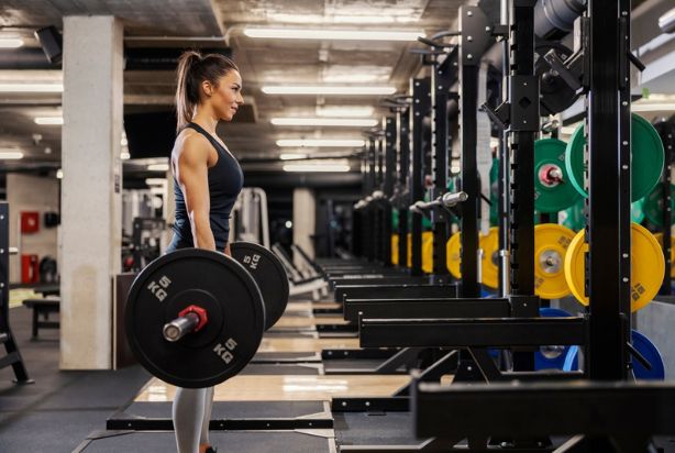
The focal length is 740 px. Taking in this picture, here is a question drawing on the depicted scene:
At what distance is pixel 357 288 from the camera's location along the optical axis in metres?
3.95

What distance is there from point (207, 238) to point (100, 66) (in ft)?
9.85

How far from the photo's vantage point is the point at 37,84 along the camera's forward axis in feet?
22.4

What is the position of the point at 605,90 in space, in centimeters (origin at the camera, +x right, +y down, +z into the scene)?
(78, -40, 217)

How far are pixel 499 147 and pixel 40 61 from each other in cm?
346

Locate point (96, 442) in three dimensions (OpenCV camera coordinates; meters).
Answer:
(-0.95, 0.85, 2.93)

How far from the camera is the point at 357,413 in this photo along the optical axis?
3.44 m

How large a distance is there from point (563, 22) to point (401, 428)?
6.47ft

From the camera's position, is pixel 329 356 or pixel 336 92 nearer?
pixel 329 356

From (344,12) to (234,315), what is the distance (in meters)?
3.80

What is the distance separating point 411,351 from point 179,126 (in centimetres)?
233

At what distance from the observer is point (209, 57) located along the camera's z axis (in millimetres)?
2254

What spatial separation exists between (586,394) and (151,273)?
112cm

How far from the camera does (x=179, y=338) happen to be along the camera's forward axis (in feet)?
5.92

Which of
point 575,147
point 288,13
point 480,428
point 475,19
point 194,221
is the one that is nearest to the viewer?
point 480,428

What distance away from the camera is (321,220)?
15.7 metres

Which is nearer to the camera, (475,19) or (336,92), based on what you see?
(475,19)

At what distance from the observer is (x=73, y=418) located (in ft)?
11.2

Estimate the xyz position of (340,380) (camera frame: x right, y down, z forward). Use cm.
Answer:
(2, 88, 425)

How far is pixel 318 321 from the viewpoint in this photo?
7.28 meters

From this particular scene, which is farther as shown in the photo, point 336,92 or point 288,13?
point 336,92

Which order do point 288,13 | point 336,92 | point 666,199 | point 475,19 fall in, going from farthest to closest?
point 336,92 > point 288,13 > point 666,199 > point 475,19

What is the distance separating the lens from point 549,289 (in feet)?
11.1
